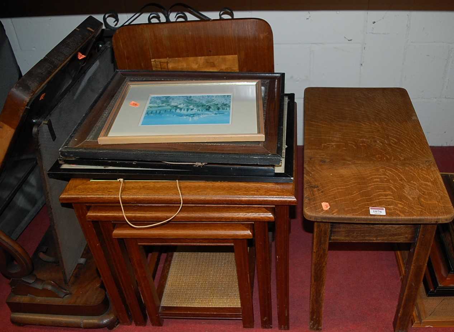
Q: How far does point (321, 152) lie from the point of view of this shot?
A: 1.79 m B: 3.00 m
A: A: 1.79 m
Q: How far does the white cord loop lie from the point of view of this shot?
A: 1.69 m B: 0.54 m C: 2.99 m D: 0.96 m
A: A: 1.69 m
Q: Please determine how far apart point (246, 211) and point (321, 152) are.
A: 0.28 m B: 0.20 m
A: A: 0.28 m
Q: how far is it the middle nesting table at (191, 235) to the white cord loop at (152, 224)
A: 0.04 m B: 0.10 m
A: B: 0.10 m
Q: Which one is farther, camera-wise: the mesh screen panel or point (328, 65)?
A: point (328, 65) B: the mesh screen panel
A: A: point (328, 65)
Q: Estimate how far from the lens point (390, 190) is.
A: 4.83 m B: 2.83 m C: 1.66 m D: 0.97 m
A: C: 1.66 m
